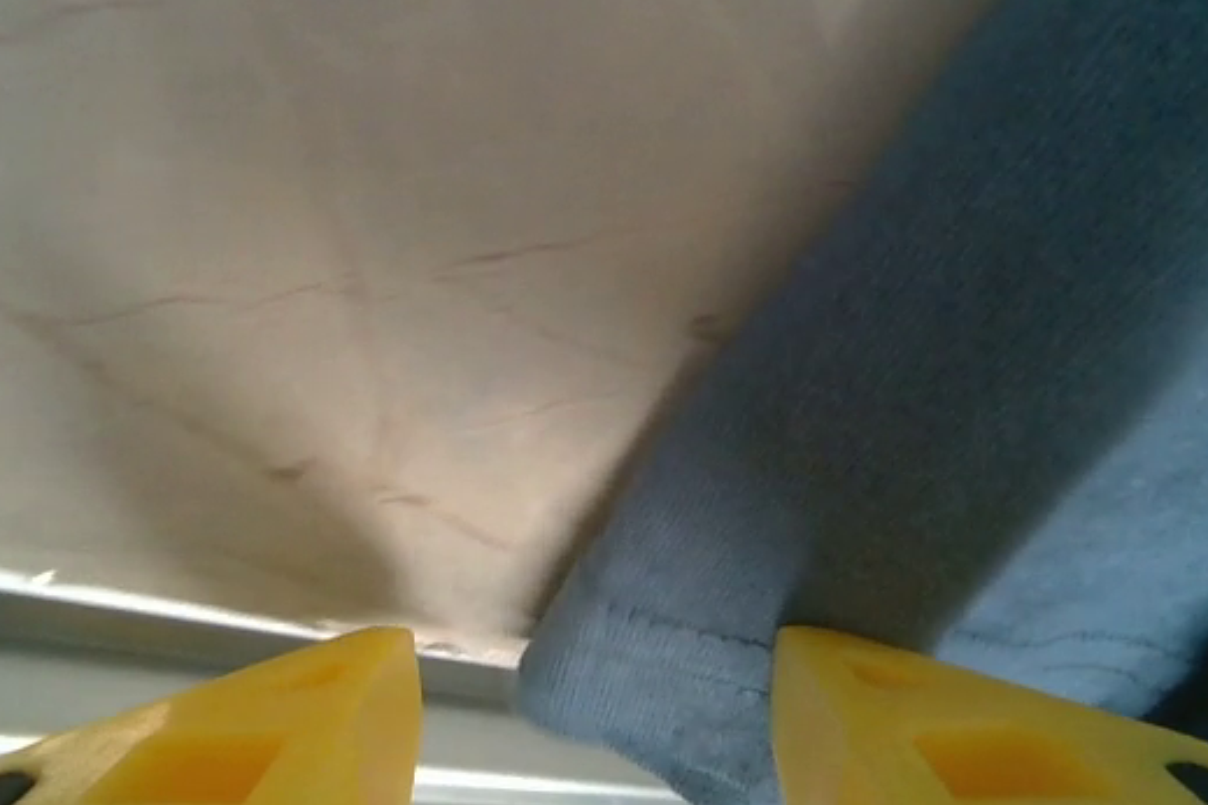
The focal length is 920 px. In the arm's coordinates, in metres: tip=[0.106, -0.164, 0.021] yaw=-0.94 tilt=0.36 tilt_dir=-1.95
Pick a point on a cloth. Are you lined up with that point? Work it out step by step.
Cloth: at (1022, 436)
Where the gripper would land: (593, 669)
Offset right in the picture ≈ 0.037 m
Offset up in the picture ≈ 0.030 m
Picture right, in the arm's axes = (cos(yaw), sin(yaw)) = (cos(-0.94), sin(-0.94)) = (0.590, -0.808)
Picture up, in the arm's axes = (-sin(yaw), cos(yaw)) = (0.808, 0.590)
Move = offset right × picture right + offset up × picture up = 0.037 × (0.590, -0.808) + 0.030 × (0.808, 0.590) = (0.046, -0.012) m
New position = tip + move = (0.106, -0.164) + (0.046, -0.012) = (0.152, -0.176) m
Distance to move = √(0.046² + (-0.012)²) = 0.048 m
Lined up (within 0.02 m)? 0.048 ≥ 0.02, so no
